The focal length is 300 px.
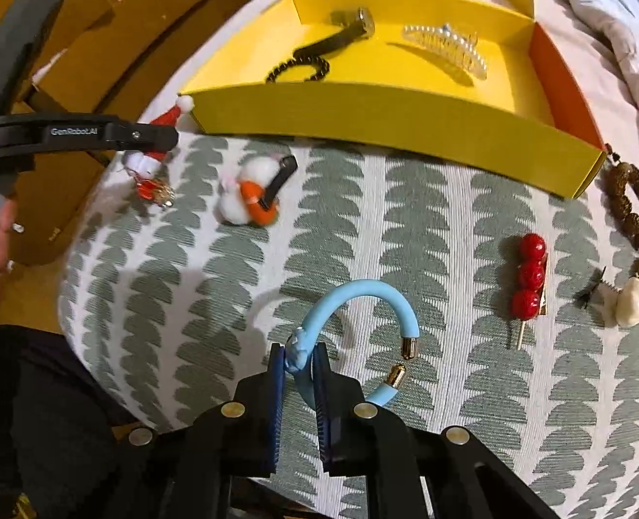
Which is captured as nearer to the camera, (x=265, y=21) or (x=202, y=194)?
(x=202, y=194)

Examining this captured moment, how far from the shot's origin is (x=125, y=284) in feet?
0.706

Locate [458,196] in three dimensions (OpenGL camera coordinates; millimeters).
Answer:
(96, 44, -189)

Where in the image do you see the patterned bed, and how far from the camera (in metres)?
[400, 208], 0.204 metres

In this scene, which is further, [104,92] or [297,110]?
[104,92]

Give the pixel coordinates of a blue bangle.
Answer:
(353, 301)

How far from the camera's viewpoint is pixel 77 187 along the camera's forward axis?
79.4cm

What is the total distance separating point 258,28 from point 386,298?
334mm

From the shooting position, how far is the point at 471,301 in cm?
17.0

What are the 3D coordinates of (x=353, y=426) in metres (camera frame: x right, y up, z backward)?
(0.010, -0.045, -0.072)

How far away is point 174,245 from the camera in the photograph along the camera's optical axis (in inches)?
8.97

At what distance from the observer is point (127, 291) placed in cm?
21.2

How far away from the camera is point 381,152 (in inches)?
8.78

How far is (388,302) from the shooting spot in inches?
5.14

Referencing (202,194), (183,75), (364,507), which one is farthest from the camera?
(183,75)

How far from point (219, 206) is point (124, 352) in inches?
5.54

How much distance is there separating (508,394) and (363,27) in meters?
0.364

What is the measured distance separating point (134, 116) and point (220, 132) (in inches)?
33.90

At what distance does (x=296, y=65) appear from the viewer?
0.911 ft
